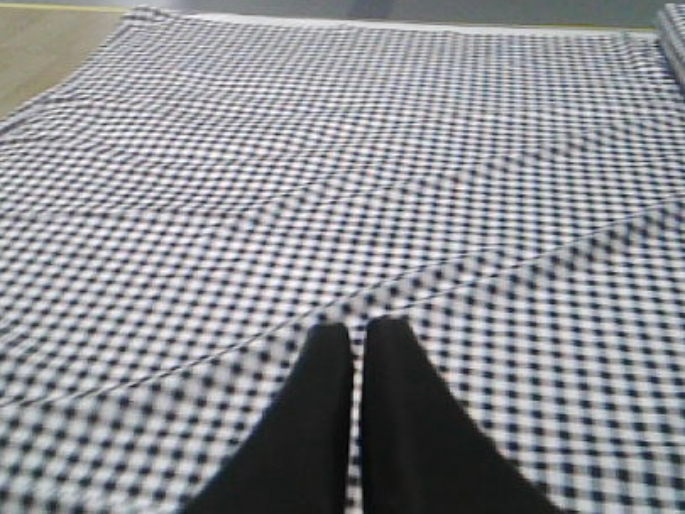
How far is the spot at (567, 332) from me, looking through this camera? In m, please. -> ~0.816m.
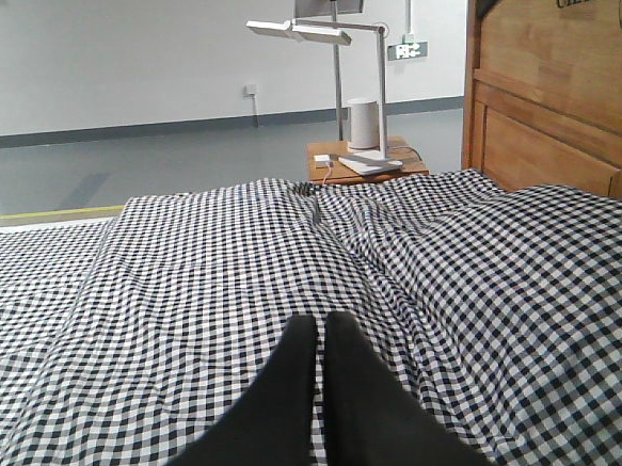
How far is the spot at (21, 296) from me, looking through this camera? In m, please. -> ~1.139m.
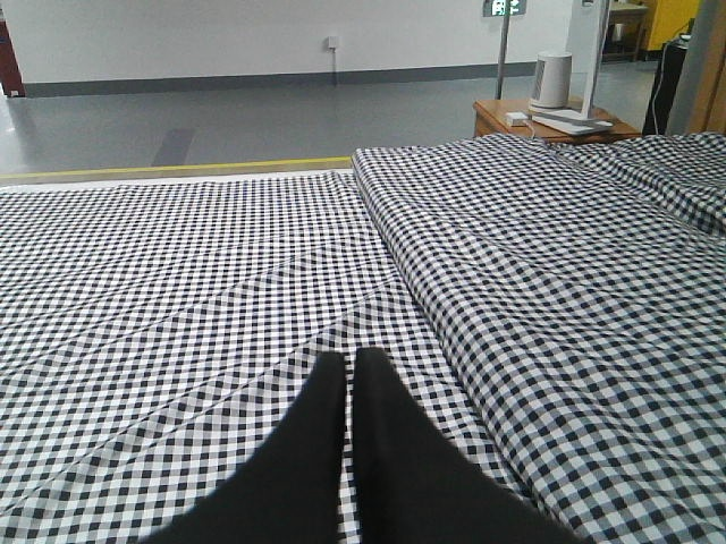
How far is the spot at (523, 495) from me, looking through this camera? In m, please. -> ~0.584m.
